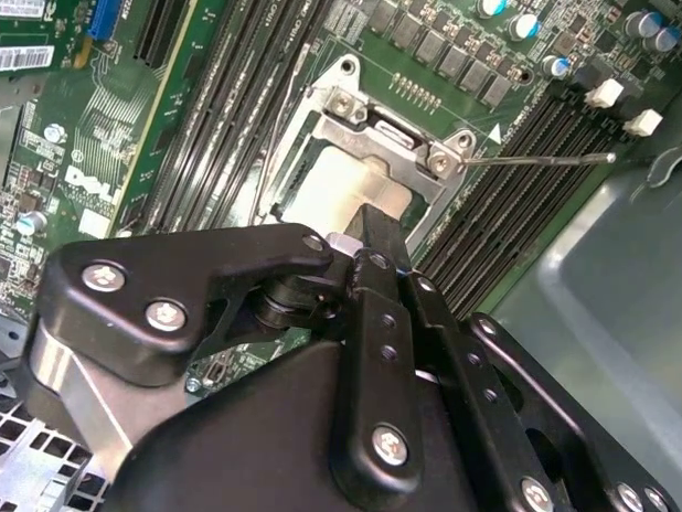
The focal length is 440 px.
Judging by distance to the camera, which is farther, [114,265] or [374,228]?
[374,228]

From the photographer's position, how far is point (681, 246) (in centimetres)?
14.7

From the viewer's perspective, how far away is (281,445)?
62 mm

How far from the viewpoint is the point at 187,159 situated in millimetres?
184

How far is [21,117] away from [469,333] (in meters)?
0.20

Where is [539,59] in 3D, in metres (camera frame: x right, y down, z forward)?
(0.077, -0.077, 0.168)

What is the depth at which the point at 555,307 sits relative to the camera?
18.4 cm

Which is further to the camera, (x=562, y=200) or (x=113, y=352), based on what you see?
(x=562, y=200)

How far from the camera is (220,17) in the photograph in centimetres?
15.8

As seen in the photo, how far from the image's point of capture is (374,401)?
2.69 inches

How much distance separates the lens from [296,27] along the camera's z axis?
0.536 ft

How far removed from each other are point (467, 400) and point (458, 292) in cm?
13.6

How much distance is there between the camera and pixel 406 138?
174 mm

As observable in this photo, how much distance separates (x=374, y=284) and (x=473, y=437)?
0.05 metres

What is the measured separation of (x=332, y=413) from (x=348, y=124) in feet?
0.43

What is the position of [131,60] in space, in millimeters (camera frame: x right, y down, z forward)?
(-82, -77, 170)

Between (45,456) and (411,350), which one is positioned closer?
(411,350)
